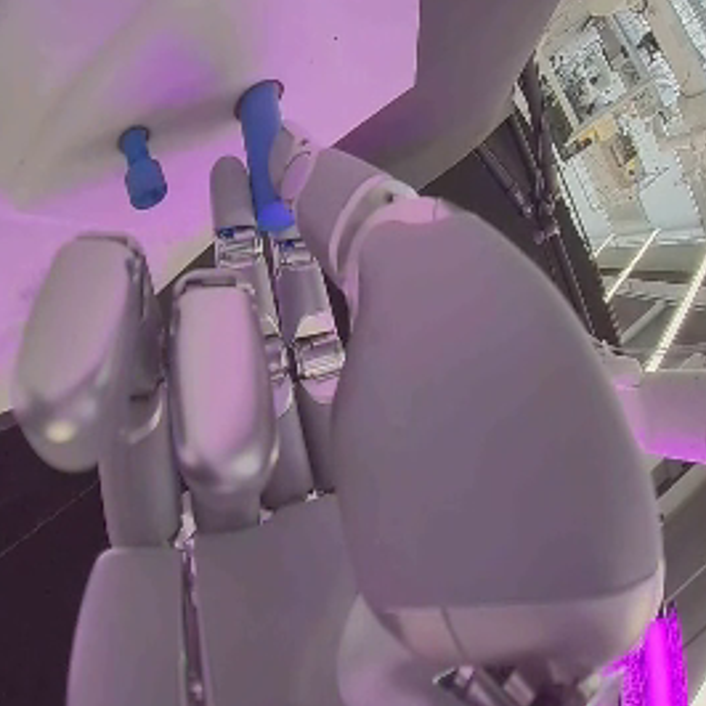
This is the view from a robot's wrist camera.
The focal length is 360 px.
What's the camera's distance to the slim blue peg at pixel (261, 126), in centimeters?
Maybe 11.7 centimeters.
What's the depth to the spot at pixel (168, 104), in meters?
That's 0.097 meters.
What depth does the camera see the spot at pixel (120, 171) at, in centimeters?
10.9 centimeters, roughly.
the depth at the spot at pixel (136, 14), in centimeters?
6.3 centimeters from the camera.
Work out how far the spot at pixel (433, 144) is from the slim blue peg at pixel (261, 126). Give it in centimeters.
33.2 centimeters
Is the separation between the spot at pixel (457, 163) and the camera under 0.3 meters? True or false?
False
